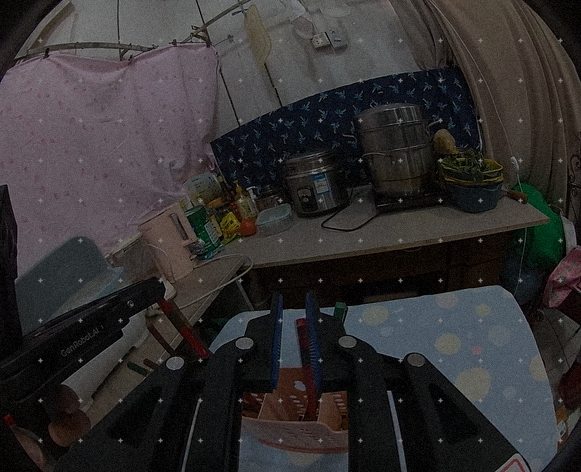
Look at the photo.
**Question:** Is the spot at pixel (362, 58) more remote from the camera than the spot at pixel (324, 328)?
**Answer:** yes

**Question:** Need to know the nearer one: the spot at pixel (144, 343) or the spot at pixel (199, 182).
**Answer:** the spot at pixel (144, 343)

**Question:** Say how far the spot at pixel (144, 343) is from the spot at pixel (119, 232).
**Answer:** about 45.4 cm

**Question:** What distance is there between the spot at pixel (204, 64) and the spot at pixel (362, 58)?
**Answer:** about 89.0 cm

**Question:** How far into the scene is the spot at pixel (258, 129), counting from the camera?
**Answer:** about 107.9 cm

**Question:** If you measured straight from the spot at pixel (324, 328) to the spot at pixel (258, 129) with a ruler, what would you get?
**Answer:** about 119.8 cm

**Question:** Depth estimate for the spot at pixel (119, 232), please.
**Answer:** about 65.6 cm

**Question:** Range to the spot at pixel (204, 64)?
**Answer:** about 92.5 cm

